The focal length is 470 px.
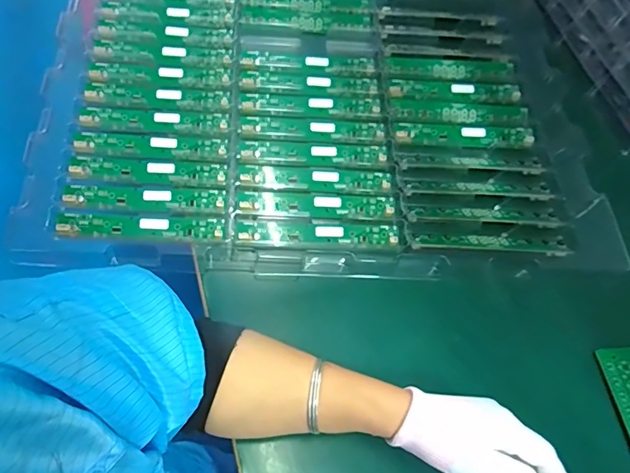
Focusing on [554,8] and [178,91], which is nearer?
[178,91]

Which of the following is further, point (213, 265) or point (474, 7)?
point (474, 7)

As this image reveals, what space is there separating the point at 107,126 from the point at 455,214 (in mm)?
416

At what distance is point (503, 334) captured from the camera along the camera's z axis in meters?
0.510

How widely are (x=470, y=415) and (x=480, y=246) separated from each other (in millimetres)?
206

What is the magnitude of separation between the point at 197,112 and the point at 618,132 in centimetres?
53.8

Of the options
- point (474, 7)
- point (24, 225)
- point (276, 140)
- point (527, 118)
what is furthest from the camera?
point (474, 7)

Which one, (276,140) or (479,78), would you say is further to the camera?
(479,78)

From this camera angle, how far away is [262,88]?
24.15 inches

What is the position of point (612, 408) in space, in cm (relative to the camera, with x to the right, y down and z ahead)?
(28.7, 17.0, 48.9)

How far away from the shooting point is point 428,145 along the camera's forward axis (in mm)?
613

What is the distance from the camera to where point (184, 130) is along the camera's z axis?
0.565 m

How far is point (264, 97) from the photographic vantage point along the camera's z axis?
1.994ft

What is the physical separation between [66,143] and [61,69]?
0.362 ft

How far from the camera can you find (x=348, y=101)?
0.628 meters

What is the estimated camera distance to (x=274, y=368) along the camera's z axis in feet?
1.272

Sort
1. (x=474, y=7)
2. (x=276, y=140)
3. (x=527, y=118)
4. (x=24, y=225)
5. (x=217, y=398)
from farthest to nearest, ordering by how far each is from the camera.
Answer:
1. (x=474, y=7)
2. (x=527, y=118)
3. (x=276, y=140)
4. (x=24, y=225)
5. (x=217, y=398)

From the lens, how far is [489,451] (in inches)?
15.19

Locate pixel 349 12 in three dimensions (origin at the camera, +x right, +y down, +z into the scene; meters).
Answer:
(0.043, -0.309, 0.703)

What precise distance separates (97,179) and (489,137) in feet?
1.552

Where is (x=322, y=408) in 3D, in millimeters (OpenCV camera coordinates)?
(6, 146, 392)

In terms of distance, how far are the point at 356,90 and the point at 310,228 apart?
218 millimetres

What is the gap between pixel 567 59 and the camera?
72.8 cm
